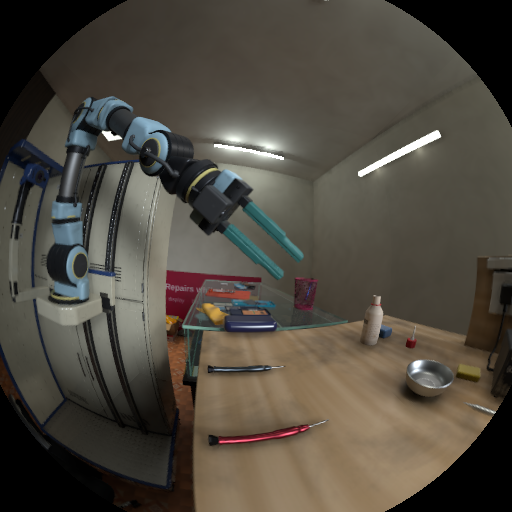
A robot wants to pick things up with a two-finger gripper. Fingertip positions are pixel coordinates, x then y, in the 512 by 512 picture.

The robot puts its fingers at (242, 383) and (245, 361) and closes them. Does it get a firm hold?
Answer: Yes

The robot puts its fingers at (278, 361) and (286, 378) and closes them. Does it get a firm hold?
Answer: No

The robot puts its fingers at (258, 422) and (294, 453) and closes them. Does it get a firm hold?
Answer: Yes

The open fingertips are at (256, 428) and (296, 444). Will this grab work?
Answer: No

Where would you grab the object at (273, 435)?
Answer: [[269, 425], [279, 449]]

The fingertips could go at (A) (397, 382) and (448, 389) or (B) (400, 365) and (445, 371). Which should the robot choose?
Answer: A

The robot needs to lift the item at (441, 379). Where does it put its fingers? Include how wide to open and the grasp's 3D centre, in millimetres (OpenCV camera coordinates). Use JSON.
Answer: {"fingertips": [[399, 378], [448, 395]], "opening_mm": 90, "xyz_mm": [226, 178, 100]}

